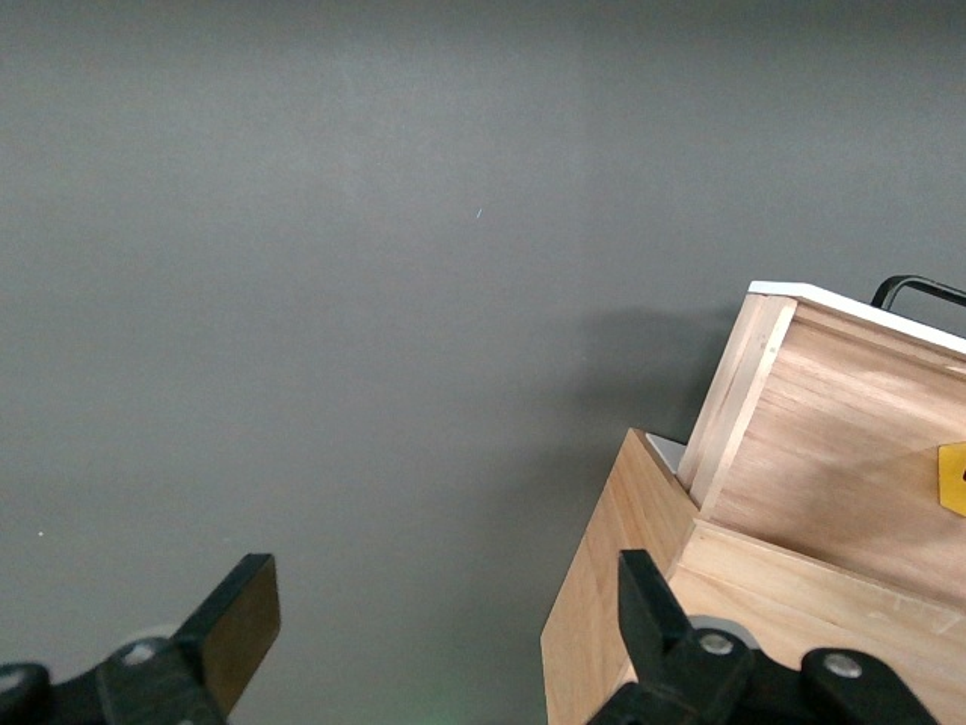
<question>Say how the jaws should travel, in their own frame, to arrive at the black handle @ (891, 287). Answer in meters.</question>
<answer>It's 0.290m right, 0.097m up and 0.249m forward in the gripper's frame.</answer>
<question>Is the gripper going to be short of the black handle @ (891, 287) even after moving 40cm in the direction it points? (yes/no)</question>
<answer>No</answer>
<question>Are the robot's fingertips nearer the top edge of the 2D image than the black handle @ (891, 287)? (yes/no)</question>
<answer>No.</answer>
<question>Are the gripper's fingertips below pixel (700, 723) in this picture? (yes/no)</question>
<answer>No.</answer>
